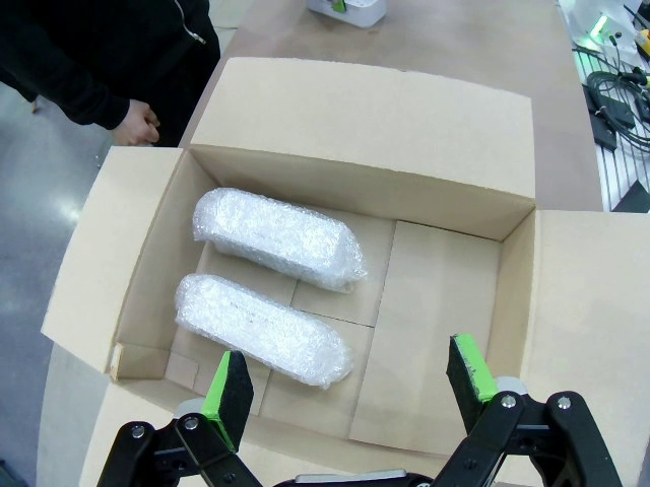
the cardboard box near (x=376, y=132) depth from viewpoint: 32.9 centimeters
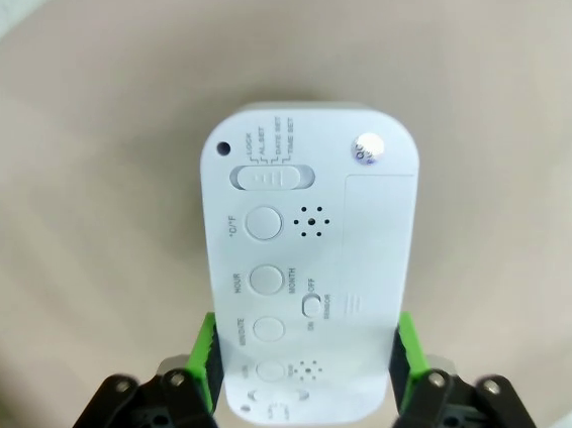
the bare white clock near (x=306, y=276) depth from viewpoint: 11.6 centimeters
